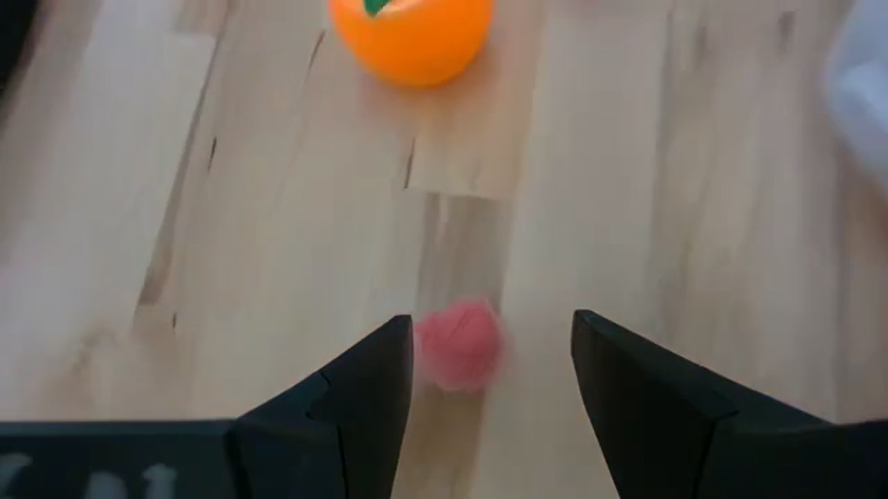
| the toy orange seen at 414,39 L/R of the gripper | left |
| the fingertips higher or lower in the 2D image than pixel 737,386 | higher |
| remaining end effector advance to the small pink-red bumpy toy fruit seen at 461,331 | 2.6 centimeters |
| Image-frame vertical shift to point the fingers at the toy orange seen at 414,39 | up |
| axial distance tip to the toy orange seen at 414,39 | 4.9 centimeters |
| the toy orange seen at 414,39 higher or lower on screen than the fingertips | higher |
